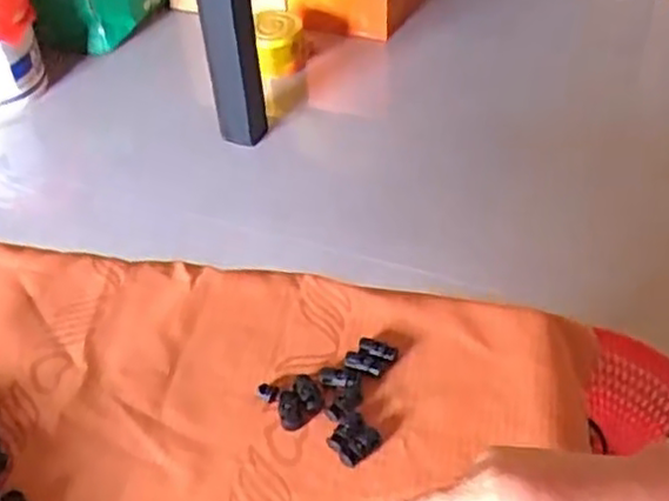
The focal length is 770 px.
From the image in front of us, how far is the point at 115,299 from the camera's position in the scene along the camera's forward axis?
1.932ft

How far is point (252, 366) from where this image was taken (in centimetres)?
54.0

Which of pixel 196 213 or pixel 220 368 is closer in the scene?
pixel 220 368

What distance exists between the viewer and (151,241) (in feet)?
6.858

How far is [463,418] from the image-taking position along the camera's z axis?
1.627 feet

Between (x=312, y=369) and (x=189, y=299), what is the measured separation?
0.114m

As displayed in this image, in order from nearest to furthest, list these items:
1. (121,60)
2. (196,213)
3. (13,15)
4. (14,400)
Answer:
(14,400) < (13,15) < (121,60) < (196,213)

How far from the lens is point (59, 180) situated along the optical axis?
181.8 centimetres

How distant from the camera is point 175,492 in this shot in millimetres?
471

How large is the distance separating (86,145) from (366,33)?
777 mm

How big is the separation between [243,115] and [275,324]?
1068 mm

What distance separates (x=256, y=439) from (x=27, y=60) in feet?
4.654

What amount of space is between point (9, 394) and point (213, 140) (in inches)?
63.05

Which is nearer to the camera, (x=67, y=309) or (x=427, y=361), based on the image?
(x=427, y=361)

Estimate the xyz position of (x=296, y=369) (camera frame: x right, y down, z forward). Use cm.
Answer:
(-2.6, 8.2, 53.1)

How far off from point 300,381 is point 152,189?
158.2cm

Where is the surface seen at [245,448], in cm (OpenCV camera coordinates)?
(-5.7, 12.6, 49.1)

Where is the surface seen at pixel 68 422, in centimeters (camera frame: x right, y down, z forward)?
(-17.3, 11.3, 50.5)

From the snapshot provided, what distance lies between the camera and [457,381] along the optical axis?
0.512 metres

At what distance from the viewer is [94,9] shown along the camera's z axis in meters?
1.793

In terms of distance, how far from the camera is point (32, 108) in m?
1.722

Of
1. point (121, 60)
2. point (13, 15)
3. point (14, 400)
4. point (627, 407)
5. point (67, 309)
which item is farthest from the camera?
point (121, 60)

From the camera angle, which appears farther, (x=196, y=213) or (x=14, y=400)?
(x=196, y=213)
